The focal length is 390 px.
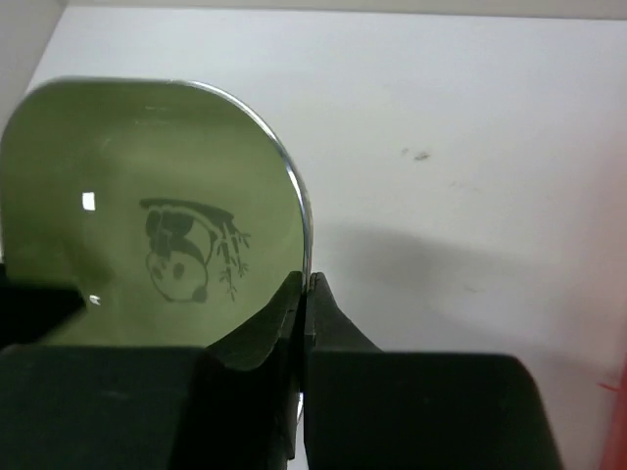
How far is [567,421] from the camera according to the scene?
254 mm

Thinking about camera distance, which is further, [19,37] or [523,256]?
[19,37]

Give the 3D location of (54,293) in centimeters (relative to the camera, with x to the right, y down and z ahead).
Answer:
(-10.8, 2.5, 15.4)

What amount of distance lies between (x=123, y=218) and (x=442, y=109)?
27.5 centimetres

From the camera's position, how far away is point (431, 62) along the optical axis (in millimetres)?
353

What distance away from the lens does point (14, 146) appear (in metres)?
0.153

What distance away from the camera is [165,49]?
1.548 ft

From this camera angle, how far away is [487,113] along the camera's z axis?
32.4 cm

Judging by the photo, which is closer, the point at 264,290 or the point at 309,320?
the point at 309,320

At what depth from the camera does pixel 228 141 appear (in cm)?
15.5

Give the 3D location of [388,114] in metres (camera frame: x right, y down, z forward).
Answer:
(0.061, -0.109, 0.353)

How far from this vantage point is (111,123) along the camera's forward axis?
0.163m

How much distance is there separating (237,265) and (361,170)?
210 mm

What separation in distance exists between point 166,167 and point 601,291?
290 millimetres

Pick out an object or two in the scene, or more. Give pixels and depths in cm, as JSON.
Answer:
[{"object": "plate", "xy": [148, 196], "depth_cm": 17.0}]

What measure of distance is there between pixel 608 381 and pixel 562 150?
6.67 inches

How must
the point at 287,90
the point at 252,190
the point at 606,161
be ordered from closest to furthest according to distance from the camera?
the point at 252,190
the point at 606,161
the point at 287,90

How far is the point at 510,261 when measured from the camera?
29.0cm
